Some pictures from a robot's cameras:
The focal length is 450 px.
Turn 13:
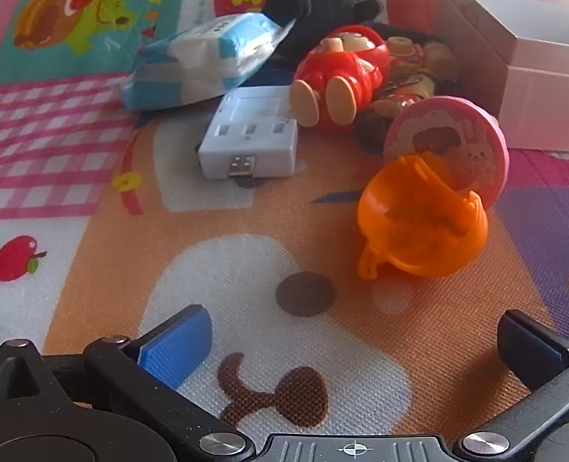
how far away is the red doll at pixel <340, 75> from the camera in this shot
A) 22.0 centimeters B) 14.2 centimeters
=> A
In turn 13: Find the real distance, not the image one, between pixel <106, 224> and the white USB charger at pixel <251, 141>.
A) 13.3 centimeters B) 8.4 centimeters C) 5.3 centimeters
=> B
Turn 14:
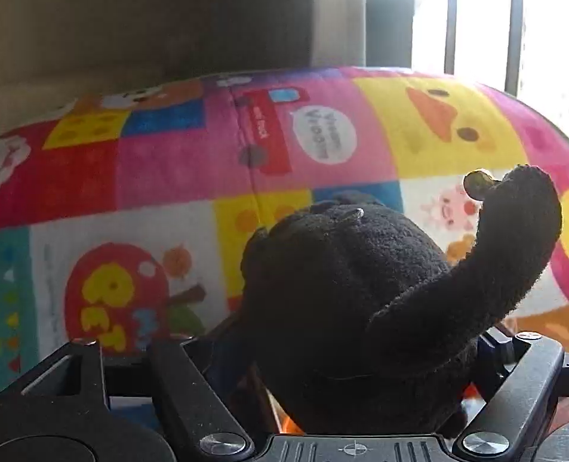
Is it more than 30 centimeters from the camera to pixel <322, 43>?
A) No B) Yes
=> B
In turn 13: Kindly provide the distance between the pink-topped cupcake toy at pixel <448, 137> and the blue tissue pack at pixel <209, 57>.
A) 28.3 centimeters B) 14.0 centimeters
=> B
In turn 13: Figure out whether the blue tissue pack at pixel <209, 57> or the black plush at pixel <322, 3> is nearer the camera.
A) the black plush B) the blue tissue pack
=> B
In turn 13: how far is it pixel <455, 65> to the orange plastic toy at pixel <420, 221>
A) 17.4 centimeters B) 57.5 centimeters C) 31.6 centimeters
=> A
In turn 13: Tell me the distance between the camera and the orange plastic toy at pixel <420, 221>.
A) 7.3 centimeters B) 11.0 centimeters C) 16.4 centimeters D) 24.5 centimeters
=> C
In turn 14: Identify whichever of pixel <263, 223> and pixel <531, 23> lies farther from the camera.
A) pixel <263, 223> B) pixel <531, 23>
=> B
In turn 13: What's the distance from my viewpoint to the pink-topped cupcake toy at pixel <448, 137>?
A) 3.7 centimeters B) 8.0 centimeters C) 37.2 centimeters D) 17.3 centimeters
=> D
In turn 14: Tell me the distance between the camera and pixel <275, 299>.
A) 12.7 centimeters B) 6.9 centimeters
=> A
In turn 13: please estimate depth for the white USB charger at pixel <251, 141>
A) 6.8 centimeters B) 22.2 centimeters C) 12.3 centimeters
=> B
